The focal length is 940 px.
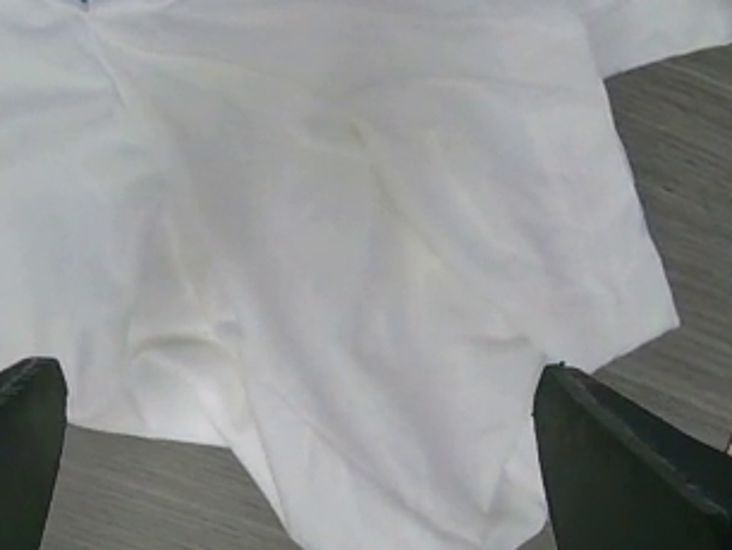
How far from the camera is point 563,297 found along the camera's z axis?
0.27 metres

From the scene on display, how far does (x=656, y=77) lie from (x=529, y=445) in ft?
0.37

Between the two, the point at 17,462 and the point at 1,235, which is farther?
the point at 1,235

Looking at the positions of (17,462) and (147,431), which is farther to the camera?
(147,431)

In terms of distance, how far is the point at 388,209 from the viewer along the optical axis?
25.3 centimetres

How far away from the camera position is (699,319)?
0.950 feet

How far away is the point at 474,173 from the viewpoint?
254 mm

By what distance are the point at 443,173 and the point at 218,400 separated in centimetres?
9.0

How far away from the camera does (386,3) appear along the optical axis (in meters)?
0.24

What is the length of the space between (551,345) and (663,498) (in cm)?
17.0

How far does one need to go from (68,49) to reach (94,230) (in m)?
0.05

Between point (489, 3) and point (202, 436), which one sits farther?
point (202, 436)

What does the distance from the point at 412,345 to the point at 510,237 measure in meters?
0.04

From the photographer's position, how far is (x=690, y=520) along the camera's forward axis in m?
0.09

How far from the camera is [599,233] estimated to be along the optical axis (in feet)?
0.87

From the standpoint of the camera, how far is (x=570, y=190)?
0.851 feet

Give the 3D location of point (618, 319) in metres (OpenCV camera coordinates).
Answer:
(0.071, 0.013, 0.270)

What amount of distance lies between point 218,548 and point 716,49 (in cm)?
21.0

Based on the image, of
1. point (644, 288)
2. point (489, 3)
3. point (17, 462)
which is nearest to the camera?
point (17, 462)

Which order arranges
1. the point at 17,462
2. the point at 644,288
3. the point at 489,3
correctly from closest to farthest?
the point at 17,462, the point at 489,3, the point at 644,288

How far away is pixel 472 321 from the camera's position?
0.866 ft

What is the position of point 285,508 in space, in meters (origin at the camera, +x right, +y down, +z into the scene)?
(-0.023, 0.066, 0.263)

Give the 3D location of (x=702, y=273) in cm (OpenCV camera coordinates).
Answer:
(10.1, 0.0, 28.7)
